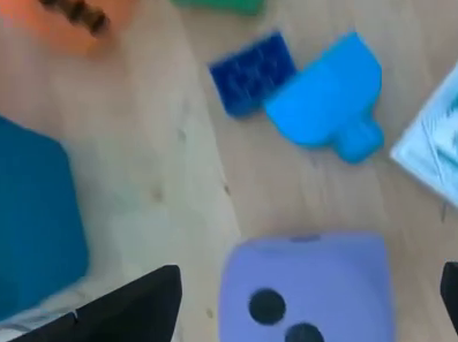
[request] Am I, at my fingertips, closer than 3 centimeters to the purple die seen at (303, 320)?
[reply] no
